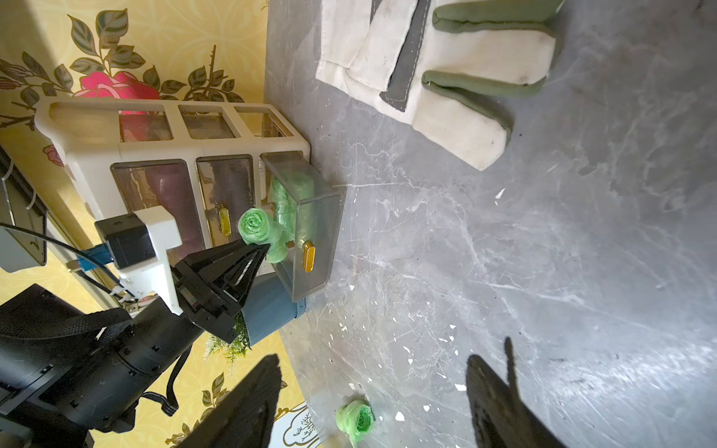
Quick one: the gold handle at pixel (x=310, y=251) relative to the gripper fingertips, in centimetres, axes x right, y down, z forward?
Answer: (-7.6, -1.8, 24.6)
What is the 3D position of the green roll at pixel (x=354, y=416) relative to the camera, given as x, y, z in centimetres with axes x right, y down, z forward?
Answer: (-1.9, 29.3, 41.4)
